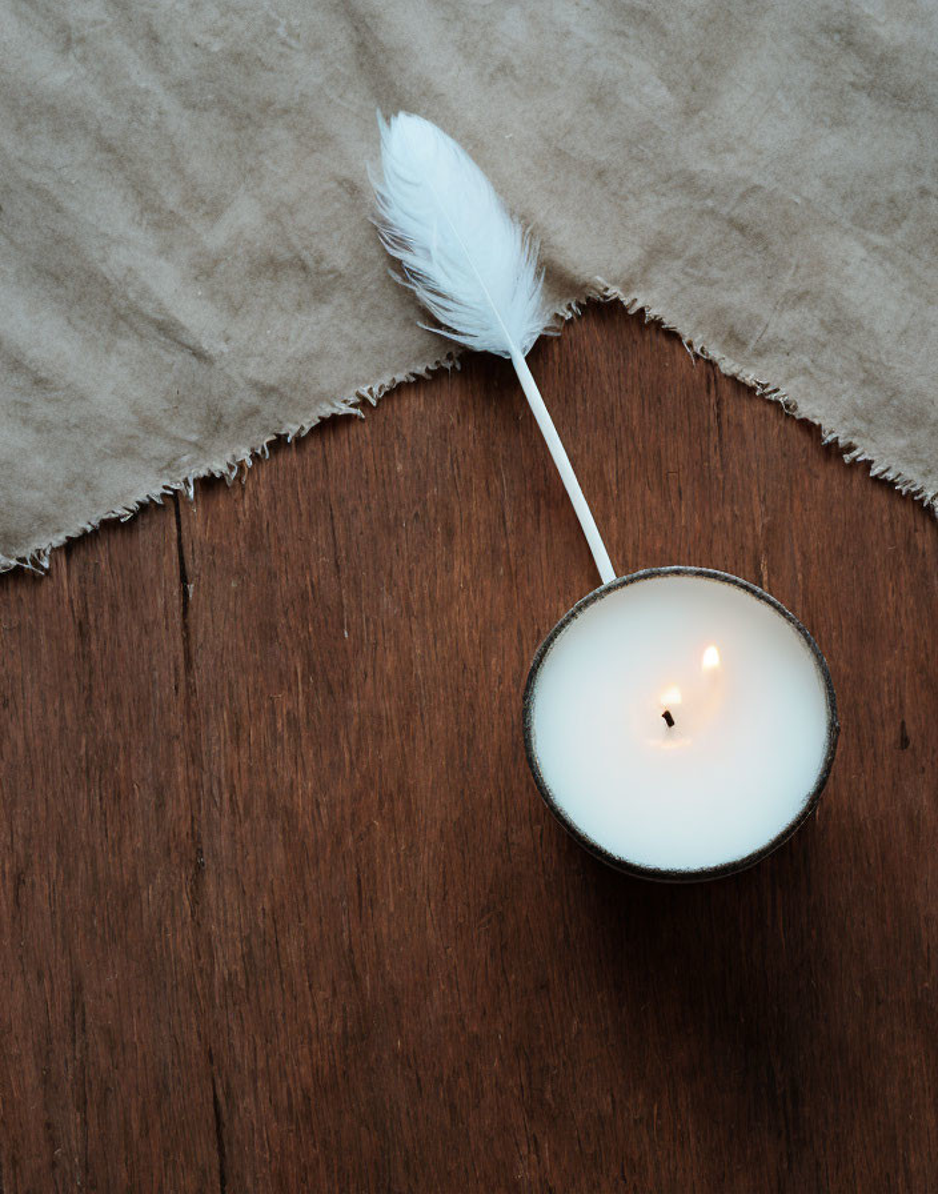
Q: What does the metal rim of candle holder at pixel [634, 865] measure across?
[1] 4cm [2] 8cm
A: [2]
